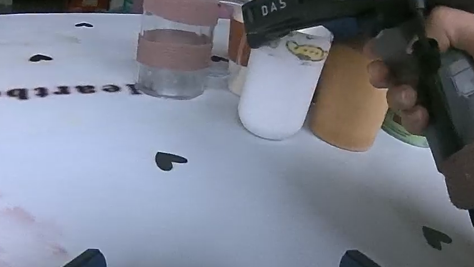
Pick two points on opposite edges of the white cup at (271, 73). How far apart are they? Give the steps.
True size ≈ 5.9 cm
Edges: (247, 65), (315, 90)
Size in pixels = √((315 - 247)² + (90 - 65)²) = 72 px
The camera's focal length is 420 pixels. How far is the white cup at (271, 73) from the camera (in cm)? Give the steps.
Distance = focal length × true size / size in pixels = 420 × 5.9 / 72 = 34.4 cm
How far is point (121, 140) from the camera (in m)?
0.303
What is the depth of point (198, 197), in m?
0.262
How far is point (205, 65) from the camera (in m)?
0.382
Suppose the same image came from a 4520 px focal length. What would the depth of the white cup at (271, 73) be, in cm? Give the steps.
Distance = focal length × true size / size in pixels = 4520 × 5.9 / 72 = 370.4 cm
